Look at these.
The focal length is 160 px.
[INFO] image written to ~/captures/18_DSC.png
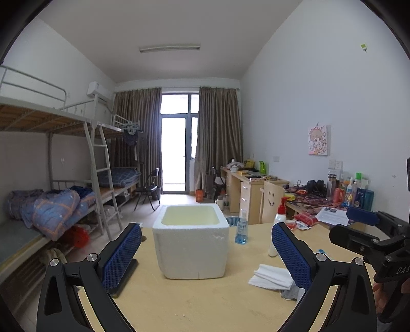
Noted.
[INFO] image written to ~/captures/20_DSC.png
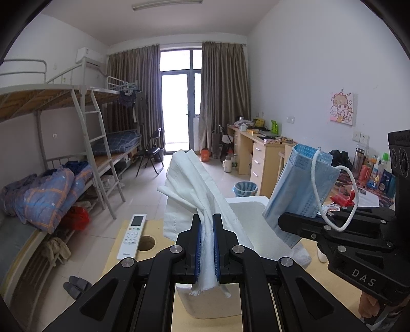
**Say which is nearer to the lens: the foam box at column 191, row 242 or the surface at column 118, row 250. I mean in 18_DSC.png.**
surface at column 118, row 250

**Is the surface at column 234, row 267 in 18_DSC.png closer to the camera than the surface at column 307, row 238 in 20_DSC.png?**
No.

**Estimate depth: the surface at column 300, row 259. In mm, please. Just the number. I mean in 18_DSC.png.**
67

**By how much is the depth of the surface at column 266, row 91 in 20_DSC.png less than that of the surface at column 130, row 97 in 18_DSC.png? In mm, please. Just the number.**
996

